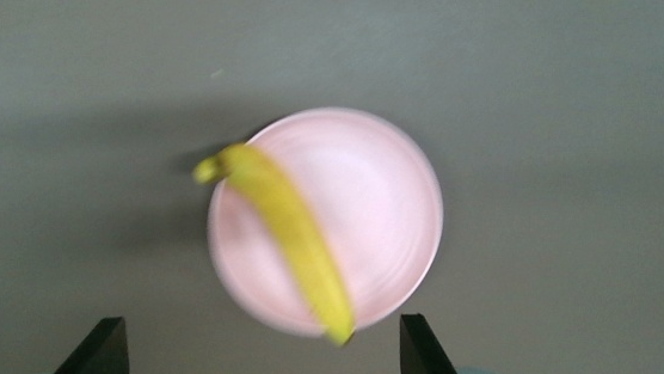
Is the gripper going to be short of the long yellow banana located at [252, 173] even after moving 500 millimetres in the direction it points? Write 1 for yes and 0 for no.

0

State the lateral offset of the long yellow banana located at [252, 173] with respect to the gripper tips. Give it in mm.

For the long yellow banana located at [252, 173]: 22 millimetres left.

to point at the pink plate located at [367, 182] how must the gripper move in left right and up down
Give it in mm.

78 millimetres right and 7 millimetres up, roughly.

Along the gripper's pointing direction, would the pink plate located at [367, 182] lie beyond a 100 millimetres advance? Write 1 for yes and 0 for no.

1

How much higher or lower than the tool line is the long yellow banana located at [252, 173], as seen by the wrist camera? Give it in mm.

That's 17 millimetres up, gripper frame.

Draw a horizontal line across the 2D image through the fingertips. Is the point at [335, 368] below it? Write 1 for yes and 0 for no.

1.

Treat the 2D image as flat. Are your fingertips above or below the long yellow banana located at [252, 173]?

In the 2D image, the fingertips are below the long yellow banana located at [252, 173].

